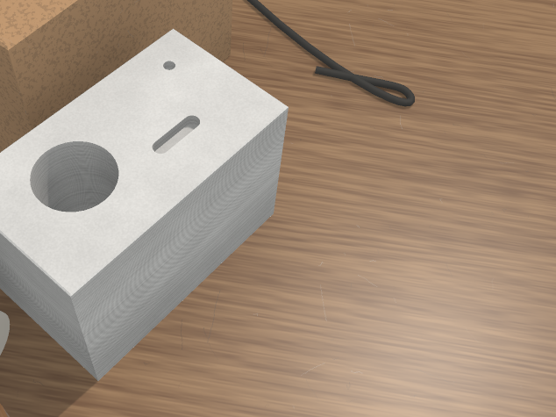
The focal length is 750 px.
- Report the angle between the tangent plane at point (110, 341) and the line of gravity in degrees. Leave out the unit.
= 0
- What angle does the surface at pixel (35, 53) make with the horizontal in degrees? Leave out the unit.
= 90
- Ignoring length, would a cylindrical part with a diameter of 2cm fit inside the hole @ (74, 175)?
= yes
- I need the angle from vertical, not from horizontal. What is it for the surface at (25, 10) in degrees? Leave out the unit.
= 90
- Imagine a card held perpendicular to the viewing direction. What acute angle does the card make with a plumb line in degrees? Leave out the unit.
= 56
